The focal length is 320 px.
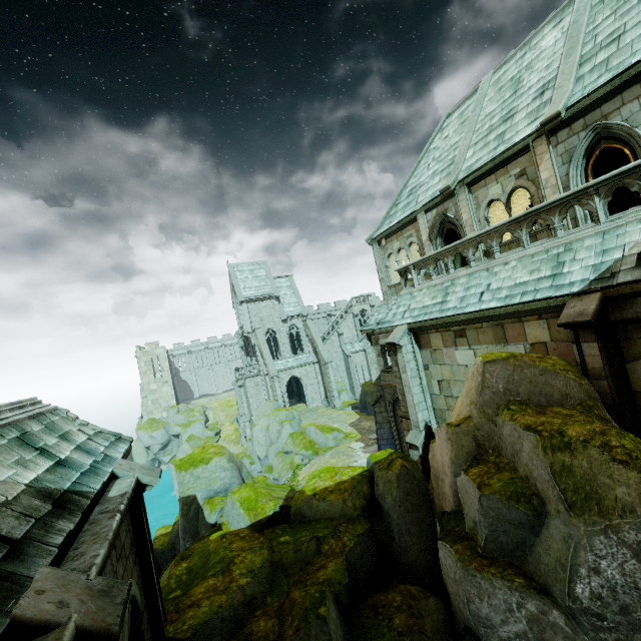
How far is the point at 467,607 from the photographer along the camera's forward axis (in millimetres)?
6184

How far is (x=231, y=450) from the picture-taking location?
41812 mm

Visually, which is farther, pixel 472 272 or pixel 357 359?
pixel 357 359

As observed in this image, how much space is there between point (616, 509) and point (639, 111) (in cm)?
1016

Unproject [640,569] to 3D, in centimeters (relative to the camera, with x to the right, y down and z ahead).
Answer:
(470, 365, 470)

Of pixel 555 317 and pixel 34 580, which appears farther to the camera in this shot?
pixel 555 317

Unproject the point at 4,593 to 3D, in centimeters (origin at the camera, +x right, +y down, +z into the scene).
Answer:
(-258, 223, 262)

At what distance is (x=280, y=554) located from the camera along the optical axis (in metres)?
8.32

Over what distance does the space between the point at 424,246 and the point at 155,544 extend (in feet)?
61.4

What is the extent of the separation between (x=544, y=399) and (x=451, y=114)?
17.9 m

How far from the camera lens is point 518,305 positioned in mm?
9016

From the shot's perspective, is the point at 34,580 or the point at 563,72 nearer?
the point at 34,580

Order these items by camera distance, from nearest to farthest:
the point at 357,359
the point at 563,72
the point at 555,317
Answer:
the point at 555,317, the point at 563,72, the point at 357,359

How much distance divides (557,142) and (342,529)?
13.8 metres

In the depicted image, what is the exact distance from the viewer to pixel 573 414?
21.3 ft

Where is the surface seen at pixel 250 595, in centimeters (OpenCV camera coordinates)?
(-154, 610, 711)

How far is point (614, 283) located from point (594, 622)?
6.21m

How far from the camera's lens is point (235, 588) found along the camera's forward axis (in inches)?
277

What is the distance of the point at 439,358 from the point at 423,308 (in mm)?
2045

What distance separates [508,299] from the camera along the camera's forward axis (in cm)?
931

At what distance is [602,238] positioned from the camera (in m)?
7.78

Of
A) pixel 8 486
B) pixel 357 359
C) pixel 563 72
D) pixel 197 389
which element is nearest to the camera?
pixel 8 486

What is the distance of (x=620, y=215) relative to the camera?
7.68m
